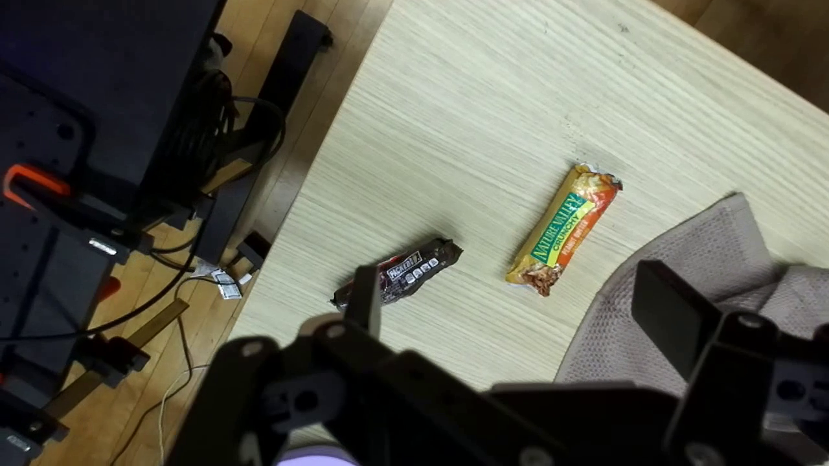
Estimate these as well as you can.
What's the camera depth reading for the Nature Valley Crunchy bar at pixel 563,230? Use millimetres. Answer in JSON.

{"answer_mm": 409}

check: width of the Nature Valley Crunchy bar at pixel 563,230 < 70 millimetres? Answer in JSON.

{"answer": true}

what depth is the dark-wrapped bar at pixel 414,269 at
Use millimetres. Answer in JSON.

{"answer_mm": 415}

